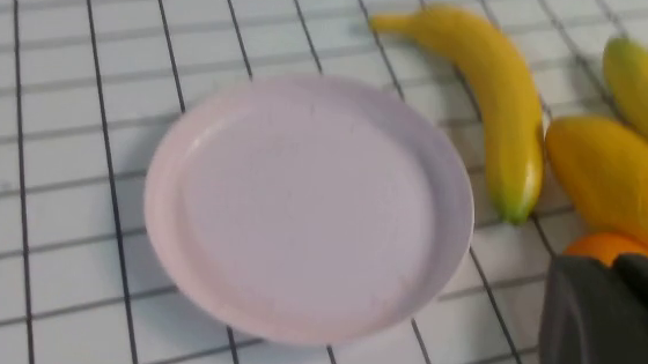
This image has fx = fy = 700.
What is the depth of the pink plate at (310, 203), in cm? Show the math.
Physical span ~ 18.3 cm
Edge pixels: (145, 210), (472, 210)
Apparent span = 472 - 145 = 327 px
Distance = focal length * physical span / apparent span = 700 * 18.3 / 327 = 39.2 cm
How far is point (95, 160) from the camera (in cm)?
41.8
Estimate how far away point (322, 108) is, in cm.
45.2
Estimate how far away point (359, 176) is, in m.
0.425
